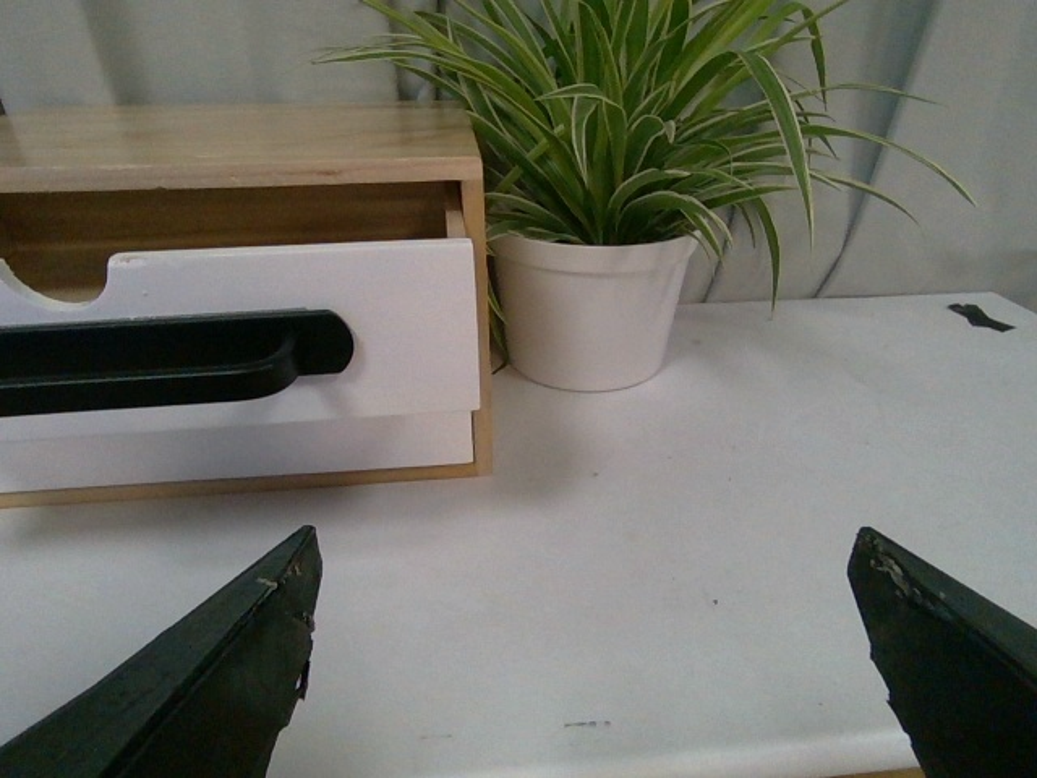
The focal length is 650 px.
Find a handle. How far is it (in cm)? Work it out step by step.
Location: (221, 357)
Opposite edges: (173, 317), (178, 403)
Span in pixels = sqrt((178 - 173)^2 + (403 - 317)^2) = 86 px
True span ≈ 3.4 cm
Distance from the camera = focal length * true span / span in pixels = 650 * 3.4 / 86 = 25.7 cm
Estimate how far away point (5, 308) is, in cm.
28.0
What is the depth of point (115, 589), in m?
0.361
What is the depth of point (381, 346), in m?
0.275
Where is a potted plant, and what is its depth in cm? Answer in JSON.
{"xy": [632, 120], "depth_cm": 43.0}
